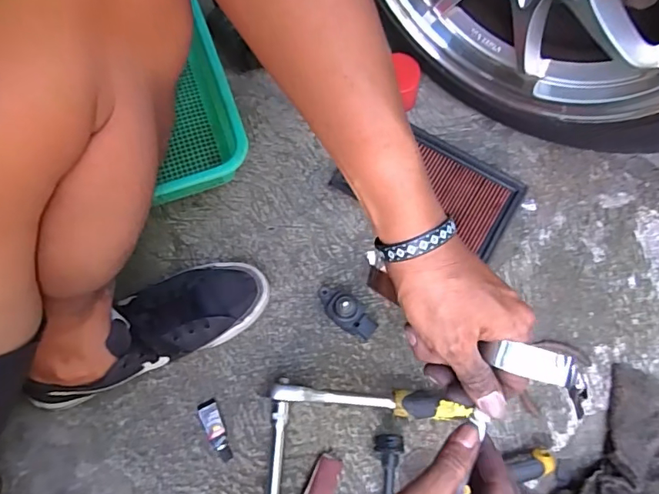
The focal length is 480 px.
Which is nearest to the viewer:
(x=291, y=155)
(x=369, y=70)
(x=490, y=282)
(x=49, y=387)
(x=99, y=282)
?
(x=369, y=70)

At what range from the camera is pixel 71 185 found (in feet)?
0.876

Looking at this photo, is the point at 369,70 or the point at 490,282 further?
the point at 490,282

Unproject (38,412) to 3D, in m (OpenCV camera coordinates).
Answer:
(-0.323, 0.185, 0.562)

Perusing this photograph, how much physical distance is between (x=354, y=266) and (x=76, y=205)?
39.5cm

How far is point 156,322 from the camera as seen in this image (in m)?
0.533

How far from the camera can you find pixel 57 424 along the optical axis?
55.7 cm

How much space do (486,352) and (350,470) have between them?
0.320 meters

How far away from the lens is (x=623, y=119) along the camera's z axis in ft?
1.650

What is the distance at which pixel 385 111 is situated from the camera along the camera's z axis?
0.262 metres

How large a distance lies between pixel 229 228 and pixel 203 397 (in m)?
0.216

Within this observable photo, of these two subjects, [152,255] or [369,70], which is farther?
[152,255]

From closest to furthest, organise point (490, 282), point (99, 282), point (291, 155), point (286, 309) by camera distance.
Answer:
point (490, 282) < point (99, 282) < point (286, 309) < point (291, 155)

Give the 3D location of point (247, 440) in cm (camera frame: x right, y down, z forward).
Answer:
(-9.2, 21.9, 55.4)

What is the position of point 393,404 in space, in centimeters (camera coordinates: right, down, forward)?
(7.4, 17.9, 54.4)

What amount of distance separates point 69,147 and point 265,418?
1.333 ft

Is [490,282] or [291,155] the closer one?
[490,282]

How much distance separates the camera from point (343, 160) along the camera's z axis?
29.2cm

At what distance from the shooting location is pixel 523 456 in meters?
0.537

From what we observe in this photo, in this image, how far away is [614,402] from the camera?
0.558m

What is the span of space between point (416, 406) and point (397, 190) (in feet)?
1.133

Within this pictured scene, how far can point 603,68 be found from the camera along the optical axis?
52.9 cm

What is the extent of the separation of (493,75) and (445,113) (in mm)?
96
